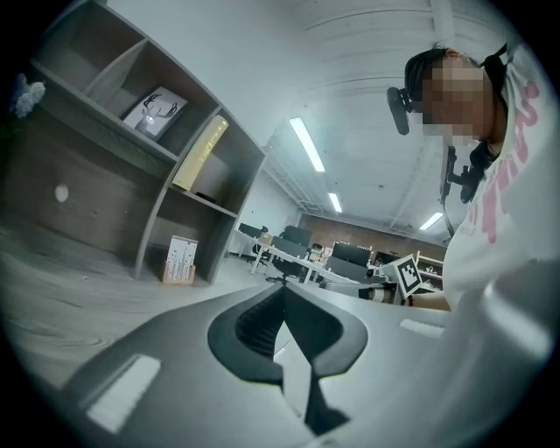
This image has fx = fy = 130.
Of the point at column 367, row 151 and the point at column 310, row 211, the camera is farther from the point at column 310, row 211.
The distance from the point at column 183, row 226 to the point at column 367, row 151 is 2.71 m.
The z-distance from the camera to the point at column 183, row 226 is 0.43 m.
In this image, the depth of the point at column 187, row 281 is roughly 0.36 m.
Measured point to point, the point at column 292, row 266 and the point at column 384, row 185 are 2.74 m apart.
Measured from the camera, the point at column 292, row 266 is 2.72 m away.
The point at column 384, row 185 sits 2.47 m from the camera.
